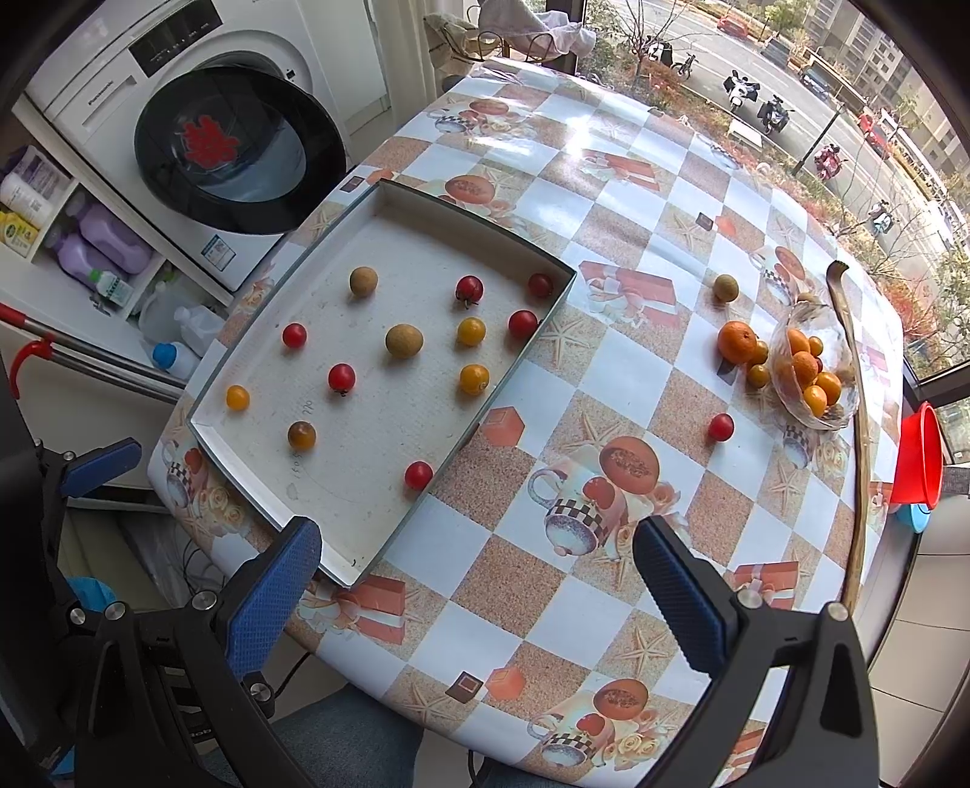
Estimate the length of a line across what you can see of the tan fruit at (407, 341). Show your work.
Physical size ≈ 2.8 cm
Opposite edges: (385, 341), (422, 341)
Size in pixels = 422 - 385 = 37 px
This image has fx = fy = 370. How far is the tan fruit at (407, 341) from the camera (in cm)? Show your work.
Depth = focal length × physical size / size in pixels = 370 × 2.8 / 37 = 28.0 cm
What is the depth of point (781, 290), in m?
0.298
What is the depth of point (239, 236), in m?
0.789
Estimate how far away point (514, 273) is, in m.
0.305
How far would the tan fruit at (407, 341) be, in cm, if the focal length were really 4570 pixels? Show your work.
Depth = focal length × physical size / size in pixels = 4570 × 2.8 / 37 = 345.8 cm
